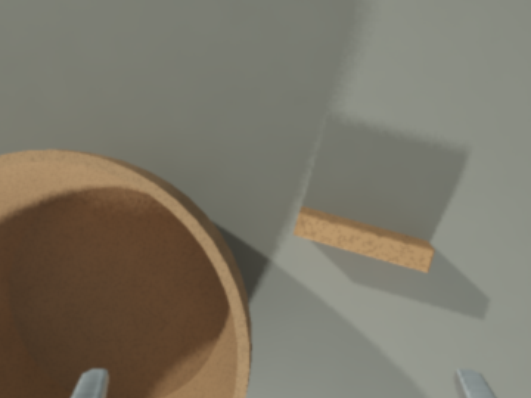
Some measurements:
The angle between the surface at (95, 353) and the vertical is 90 degrees.
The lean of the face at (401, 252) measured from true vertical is 90 degrees.
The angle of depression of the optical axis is 81 degrees.
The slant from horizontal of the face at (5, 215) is 71 degrees.
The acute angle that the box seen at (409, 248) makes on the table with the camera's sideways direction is 15 degrees.
